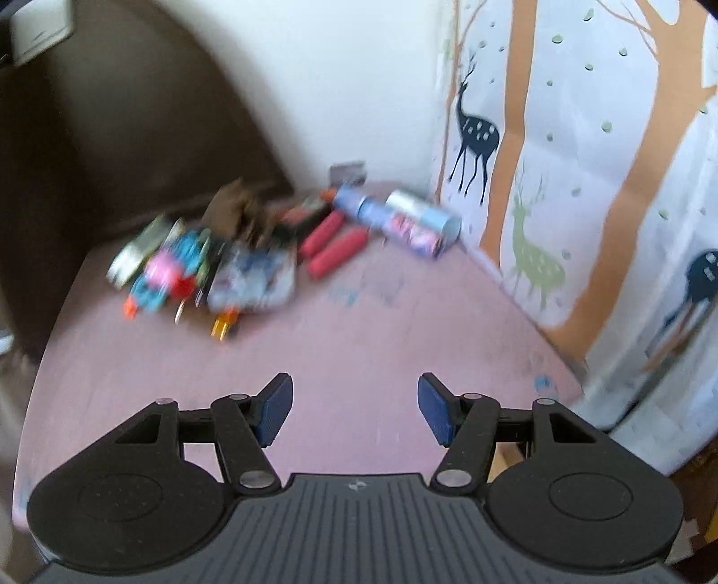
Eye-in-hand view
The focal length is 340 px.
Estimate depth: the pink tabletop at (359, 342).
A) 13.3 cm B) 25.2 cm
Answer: B
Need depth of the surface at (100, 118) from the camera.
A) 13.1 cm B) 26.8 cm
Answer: B
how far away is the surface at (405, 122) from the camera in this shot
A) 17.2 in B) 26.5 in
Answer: A
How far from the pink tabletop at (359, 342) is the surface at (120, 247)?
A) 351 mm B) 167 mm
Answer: A
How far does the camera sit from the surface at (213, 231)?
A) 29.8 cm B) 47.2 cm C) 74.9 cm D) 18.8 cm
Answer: A
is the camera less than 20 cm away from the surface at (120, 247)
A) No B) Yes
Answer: A
